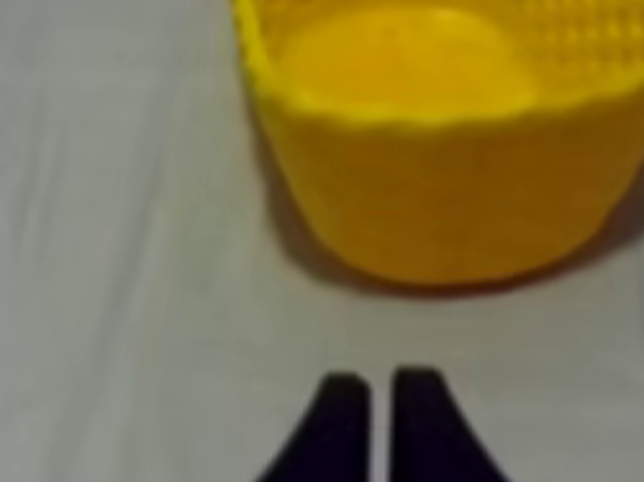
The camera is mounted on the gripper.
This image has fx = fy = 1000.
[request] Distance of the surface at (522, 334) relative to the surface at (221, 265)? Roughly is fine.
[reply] 13 centimeters
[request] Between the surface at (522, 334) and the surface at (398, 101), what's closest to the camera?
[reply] The surface at (522, 334)
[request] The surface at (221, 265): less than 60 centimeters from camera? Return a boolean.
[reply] True
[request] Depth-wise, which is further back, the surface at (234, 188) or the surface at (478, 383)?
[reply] The surface at (234, 188)
